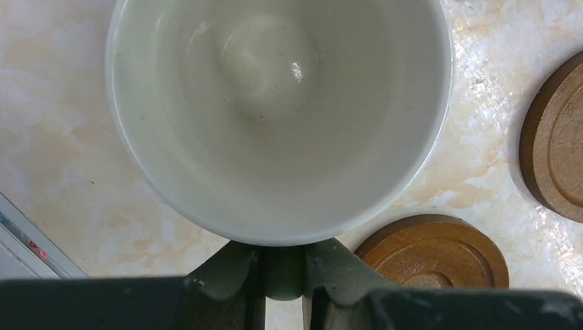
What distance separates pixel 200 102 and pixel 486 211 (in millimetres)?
193

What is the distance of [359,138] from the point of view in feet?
0.351

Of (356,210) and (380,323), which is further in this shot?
(356,210)

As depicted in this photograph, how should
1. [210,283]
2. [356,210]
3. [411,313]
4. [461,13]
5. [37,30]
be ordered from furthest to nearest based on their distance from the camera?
[461,13] > [37,30] > [356,210] > [210,283] > [411,313]

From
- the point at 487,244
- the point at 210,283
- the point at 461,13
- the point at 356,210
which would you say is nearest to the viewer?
the point at 210,283

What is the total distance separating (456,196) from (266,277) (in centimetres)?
15.7

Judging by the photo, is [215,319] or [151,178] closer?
[215,319]

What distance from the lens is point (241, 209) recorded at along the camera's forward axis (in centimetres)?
9.7

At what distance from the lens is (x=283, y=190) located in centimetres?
10.5

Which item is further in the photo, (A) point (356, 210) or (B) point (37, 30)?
(B) point (37, 30)

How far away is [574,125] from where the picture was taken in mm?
209

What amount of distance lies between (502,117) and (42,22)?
0.249 metres

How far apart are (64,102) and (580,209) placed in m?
0.300

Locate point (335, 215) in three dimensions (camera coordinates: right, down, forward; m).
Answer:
(0.011, 0.013, 0.095)

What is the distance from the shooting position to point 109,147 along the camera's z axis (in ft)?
0.631

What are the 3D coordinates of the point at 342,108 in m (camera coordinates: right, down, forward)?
(0.017, -0.018, 0.121)

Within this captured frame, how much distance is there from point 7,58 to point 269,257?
169mm

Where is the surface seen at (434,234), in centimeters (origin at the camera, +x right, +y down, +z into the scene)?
(8.5, 4.2, 21.7)

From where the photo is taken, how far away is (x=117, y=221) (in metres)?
0.203

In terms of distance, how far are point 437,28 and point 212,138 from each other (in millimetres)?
69

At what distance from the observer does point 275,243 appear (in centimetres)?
9.3

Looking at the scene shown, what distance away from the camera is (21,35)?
174 millimetres

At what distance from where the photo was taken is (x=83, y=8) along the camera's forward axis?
0.174 meters
